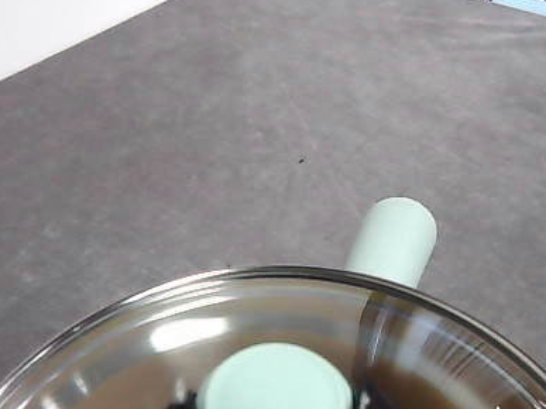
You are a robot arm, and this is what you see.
Input: How far does pixel (477,121) lie from the point of view of this shot, in mm? Reply in plain English.
Output: About 546 mm.
Input: Which of these two is further from the camera: pixel (263,333), pixel (450,301)? Reply in plain English.
Output: Pixel (450,301).
Input: Is pixel (418,310) more remote from the camera than pixel (144,64)?
Output: Nope.
Input: Tell me how far it is between pixel (477,121) and pixel (263,333). Report lengths in mm. Reply in plain English.
Output: Around 410 mm.
Input: Estimate the distance from the camera to pixel (505,302). Report lengths in mm. Reply in plain English.
Output: Pixel (505,302) sits about 389 mm away.
Input: Give me the depth of pixel (184,243). Report lengths in mm. Reply in plain English.
Output: Depth: 428 mm.
